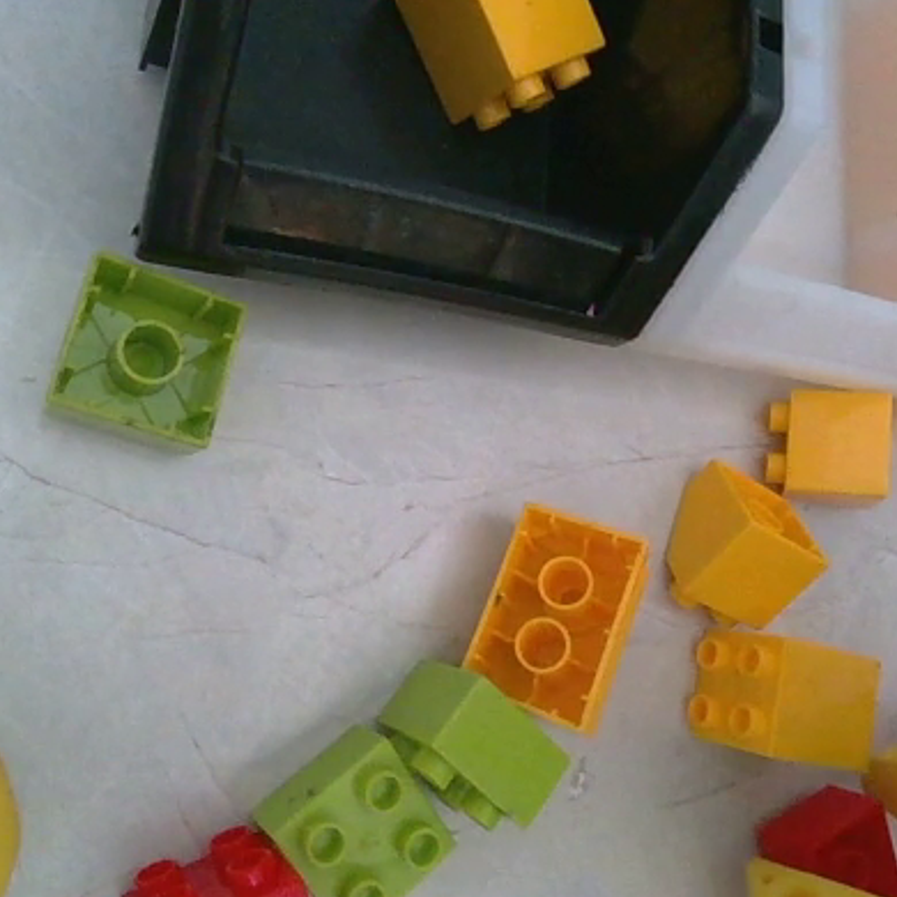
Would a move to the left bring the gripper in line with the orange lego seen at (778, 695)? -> No
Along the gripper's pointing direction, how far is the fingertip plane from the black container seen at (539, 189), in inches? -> The black container seen at (539, 189) is 7.4 inches ahead.
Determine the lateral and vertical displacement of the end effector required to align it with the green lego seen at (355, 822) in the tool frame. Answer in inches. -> Aligning the claw with the green lego seen at (355, 822) in the gripper frame takes 0.9 inches left and 3.3 inches down.
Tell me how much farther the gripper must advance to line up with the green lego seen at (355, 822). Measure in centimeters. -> That'd be 7.2 centimeters.
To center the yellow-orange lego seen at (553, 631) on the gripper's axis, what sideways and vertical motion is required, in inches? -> To line the gripper up with the yellow-orange lego seen at (553, 631) in its own frame, it should move 0.9 inches right and 2.4 inches down.
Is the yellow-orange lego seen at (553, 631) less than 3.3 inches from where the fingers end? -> No
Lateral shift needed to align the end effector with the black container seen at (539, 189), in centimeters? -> It's 2.3 centimeters right.
